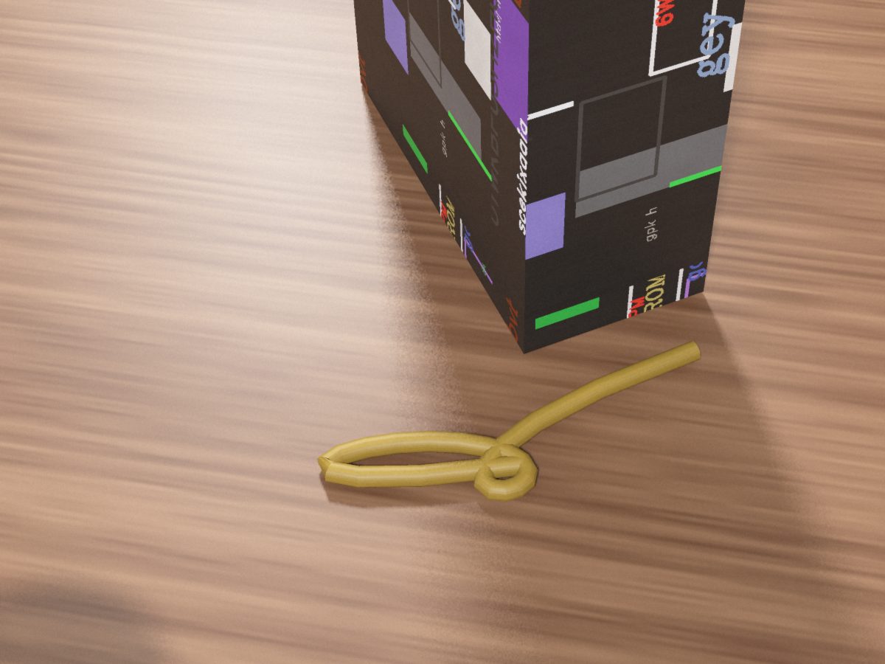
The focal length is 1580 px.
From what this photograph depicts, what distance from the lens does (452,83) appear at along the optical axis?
0.474 meters

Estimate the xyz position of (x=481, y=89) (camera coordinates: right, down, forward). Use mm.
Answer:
(11, -69, 450)

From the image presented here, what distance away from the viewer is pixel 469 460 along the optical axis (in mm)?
463

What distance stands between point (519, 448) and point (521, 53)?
0.407 ft

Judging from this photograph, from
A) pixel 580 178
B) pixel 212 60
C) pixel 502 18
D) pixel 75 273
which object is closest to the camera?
pixel 502 18

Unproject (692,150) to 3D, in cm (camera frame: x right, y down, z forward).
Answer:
(7.2, -5.2, 45.7)

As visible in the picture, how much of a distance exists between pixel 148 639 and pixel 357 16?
0.235 meters

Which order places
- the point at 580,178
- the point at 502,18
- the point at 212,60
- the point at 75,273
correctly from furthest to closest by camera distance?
the point at 212,60, the point at 75,273, the point at 580,178, the point at 502,18

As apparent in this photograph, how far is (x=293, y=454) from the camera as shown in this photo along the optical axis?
473 millimetres

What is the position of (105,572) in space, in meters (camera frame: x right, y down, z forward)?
(-0.095, 0.068, 0.448)

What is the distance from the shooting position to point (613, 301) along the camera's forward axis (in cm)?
49.3

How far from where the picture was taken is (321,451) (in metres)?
0.473

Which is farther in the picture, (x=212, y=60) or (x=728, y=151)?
(x=212, y=60)

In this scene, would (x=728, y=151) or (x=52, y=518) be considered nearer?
(x=52, y=518)

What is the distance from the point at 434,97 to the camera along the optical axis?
49.6 centimetres

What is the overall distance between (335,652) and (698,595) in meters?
0.101

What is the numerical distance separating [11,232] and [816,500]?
0.279 metres

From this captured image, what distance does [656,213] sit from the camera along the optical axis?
0.471 metres

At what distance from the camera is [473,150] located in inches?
18.74

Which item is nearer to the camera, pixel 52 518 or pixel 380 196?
pixel 52 518

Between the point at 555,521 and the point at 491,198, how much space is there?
3.85 inches

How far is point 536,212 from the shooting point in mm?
449

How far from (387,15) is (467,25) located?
81 mm
